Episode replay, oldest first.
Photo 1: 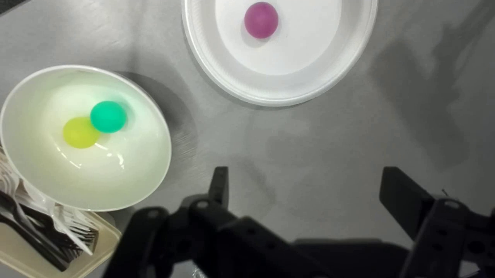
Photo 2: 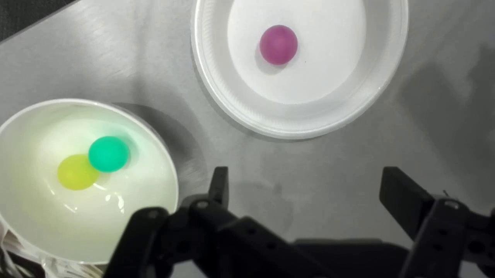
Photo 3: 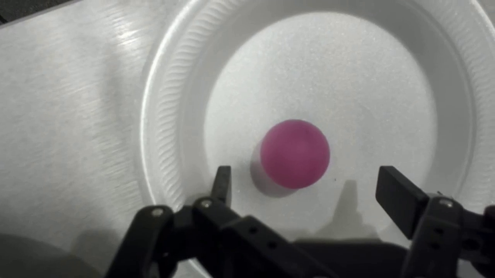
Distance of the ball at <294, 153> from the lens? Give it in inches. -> Roughly 5.8 inches.
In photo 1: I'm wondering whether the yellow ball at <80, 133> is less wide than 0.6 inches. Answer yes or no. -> No.
